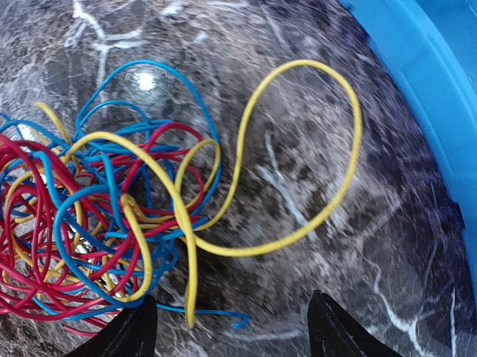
How far is the blue bin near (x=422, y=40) displaced sideways from the gripper fingers? Roughly is fine.
4 in to the right
How far from the camera would you say the blue bin is? Roughly is fine.
3 in
